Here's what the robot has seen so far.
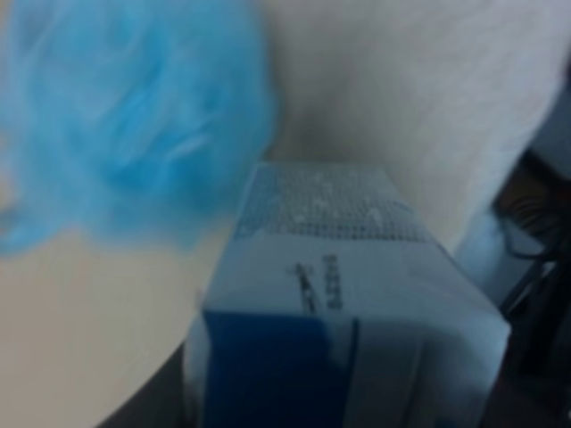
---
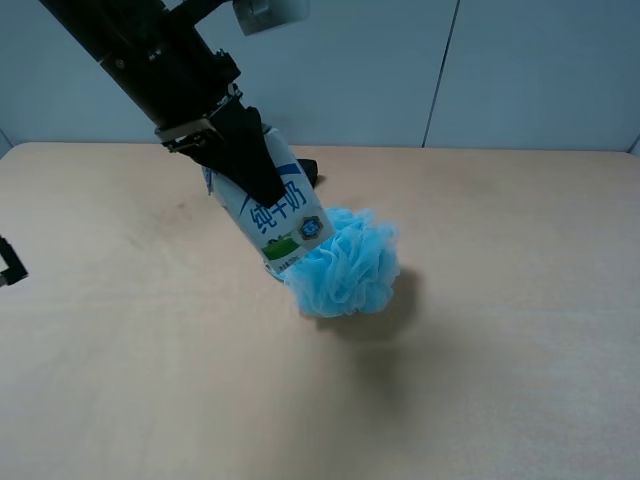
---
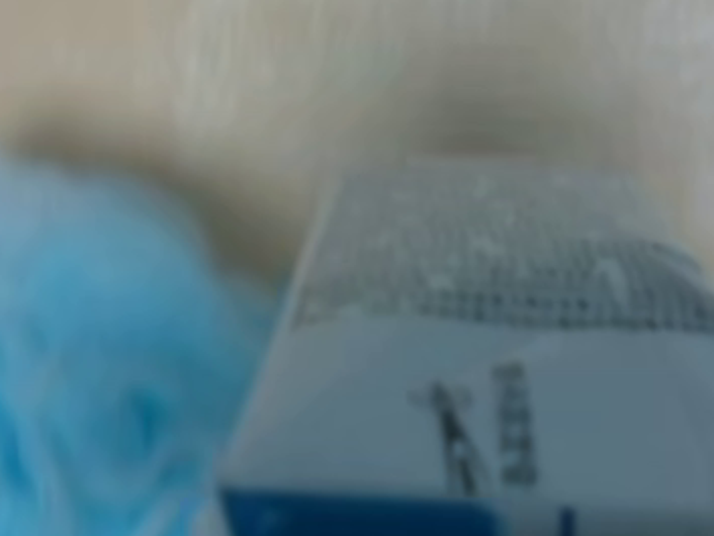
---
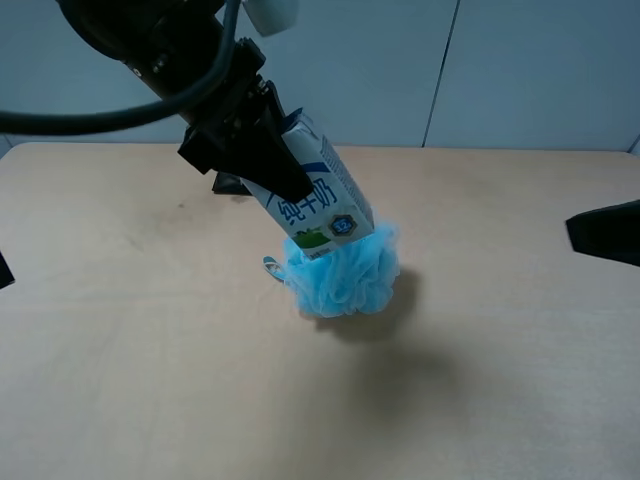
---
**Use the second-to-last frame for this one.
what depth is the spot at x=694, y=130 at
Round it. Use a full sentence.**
Along the camera's viewing axis, the spot at x=694, y=130 is 36 cm out.

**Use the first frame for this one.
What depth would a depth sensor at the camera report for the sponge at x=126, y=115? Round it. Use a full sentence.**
Along the camera's viewing axis, the sponge at x=126, y=115 is 27 cm out.

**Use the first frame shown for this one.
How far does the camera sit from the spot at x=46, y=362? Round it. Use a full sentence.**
From the lens, the spot at x=46, y=362 is about 29 cm away.

